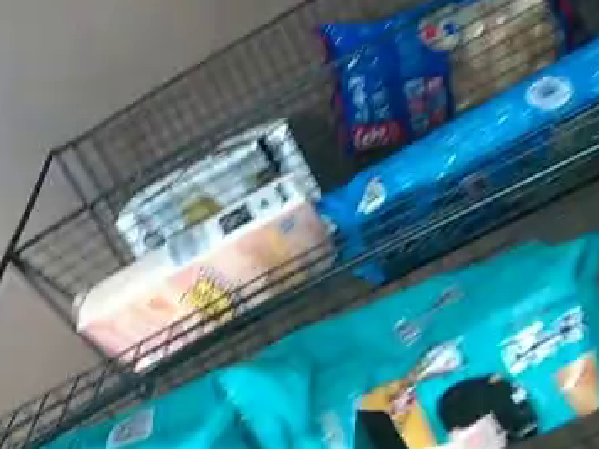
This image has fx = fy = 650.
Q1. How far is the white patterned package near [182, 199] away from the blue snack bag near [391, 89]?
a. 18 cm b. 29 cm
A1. a

